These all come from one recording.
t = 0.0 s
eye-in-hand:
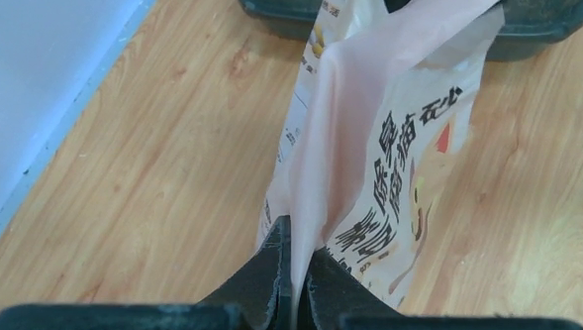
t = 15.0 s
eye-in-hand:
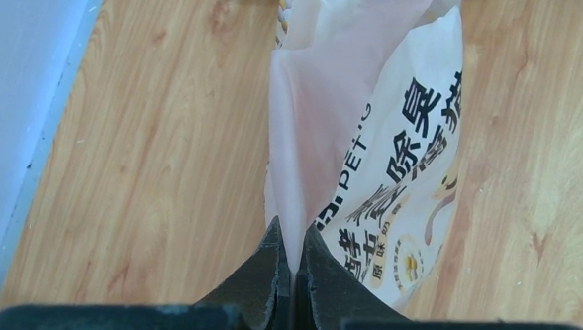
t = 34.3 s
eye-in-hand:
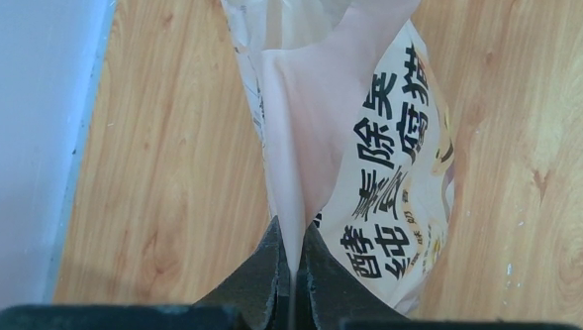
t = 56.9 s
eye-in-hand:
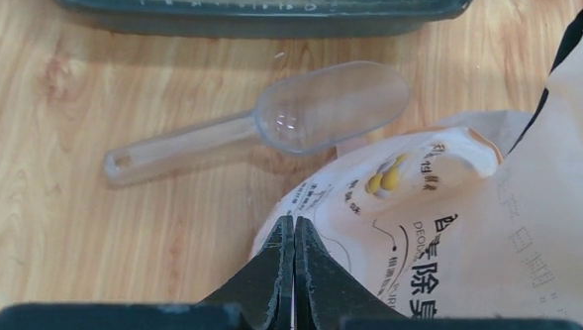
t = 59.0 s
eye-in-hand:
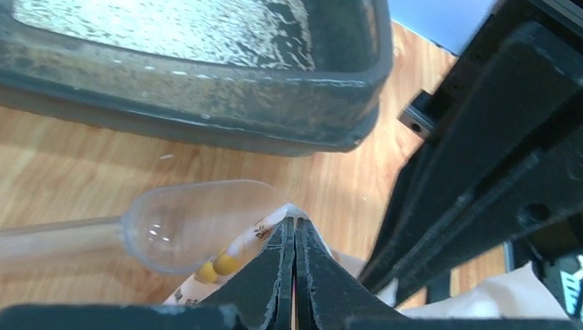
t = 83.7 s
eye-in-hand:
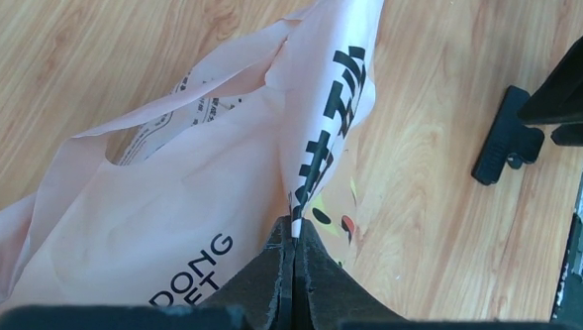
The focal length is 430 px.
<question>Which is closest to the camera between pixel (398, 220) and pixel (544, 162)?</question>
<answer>Pixel (398, 220).</answer>
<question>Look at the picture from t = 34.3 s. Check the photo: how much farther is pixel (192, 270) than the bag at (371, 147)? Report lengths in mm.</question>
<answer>268 mm.</answer>
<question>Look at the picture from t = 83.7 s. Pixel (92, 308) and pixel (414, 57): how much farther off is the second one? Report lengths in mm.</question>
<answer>329 mm.</answer>
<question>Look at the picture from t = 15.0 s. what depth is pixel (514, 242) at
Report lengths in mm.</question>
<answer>356 mm.</answer>
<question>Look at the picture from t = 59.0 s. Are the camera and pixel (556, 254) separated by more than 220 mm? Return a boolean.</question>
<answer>True</answer>
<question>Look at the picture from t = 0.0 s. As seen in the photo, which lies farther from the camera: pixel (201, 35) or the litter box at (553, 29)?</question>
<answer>Pixel (201, 35).</answer>
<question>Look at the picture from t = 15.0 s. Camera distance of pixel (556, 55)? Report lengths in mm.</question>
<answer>376 mm.</answer>
